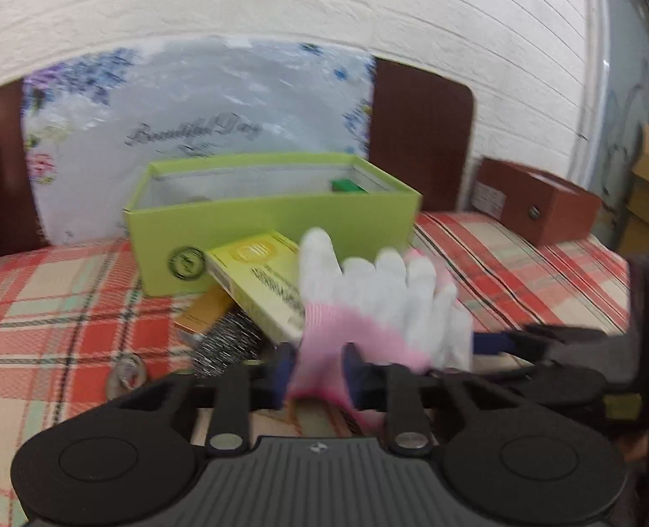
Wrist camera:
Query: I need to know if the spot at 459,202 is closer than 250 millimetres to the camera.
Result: No
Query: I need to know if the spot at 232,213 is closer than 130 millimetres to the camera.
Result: No
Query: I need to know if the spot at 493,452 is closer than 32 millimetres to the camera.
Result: No
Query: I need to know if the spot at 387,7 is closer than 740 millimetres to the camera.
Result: Yes
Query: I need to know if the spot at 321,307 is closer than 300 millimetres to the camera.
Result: Yes
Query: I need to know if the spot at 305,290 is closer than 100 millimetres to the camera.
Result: No
